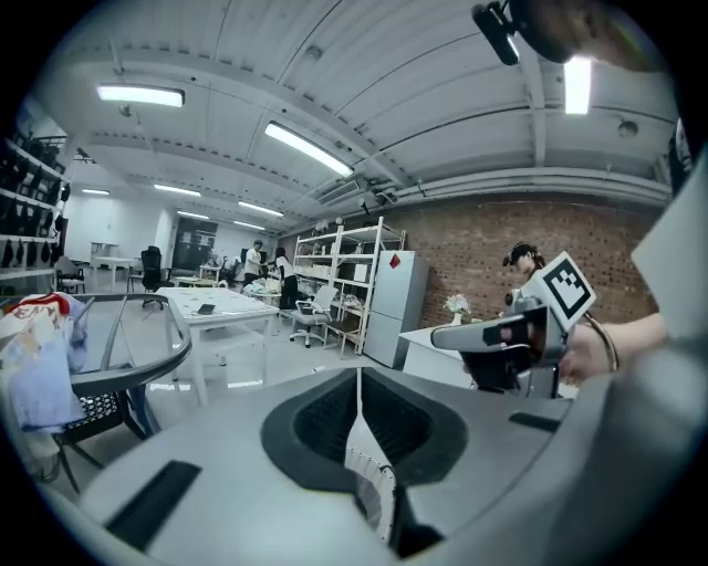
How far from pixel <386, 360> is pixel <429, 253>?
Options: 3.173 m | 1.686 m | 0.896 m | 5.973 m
1.686 m
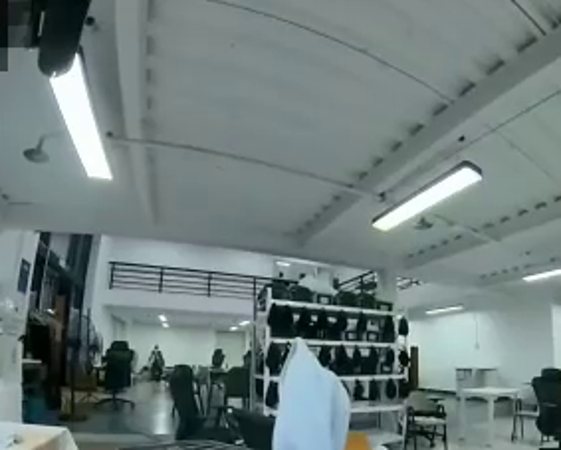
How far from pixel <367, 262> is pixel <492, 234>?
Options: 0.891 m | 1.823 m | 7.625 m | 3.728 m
1.823 m
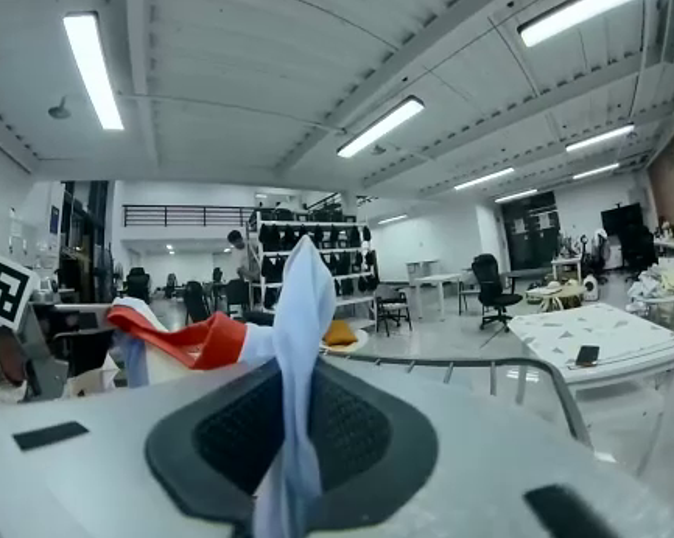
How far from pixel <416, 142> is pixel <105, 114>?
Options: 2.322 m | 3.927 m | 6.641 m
3.927 m
